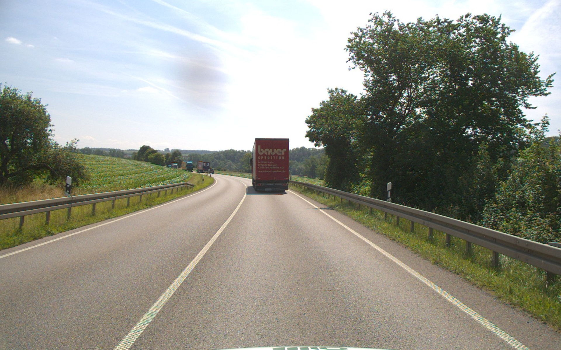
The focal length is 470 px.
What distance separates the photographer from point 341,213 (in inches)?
724

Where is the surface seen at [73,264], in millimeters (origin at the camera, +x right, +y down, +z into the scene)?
(-3528, 1476, 7859)

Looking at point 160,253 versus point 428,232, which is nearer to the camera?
point 160,253

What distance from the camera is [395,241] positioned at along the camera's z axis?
1077 cm

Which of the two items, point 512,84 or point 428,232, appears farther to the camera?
point 512,84

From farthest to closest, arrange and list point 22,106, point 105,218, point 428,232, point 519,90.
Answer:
point 22,106, point 519,90, point 105,218, point 428,232

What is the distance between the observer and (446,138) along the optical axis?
70.4 ft

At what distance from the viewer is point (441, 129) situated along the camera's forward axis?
67.0 ft

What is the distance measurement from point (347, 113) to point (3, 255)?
17310 mm

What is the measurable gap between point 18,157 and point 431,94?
91.3 feet

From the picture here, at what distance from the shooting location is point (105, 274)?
7.14m

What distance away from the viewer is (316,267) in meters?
7.65

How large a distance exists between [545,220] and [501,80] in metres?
13.1

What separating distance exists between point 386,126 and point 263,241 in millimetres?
13389

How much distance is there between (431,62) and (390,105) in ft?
9.47

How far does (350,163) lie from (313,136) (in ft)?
13.9

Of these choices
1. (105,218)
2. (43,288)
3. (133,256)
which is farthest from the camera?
(105,218)

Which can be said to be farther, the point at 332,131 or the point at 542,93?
the point at 332,131

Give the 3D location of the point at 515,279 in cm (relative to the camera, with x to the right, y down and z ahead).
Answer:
(316, 140, 646)

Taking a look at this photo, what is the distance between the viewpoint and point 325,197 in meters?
26.8

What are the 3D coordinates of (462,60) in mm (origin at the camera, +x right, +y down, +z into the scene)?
(7594, -4551, 20148)

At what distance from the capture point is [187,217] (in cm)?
1604

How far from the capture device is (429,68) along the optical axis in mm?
22150
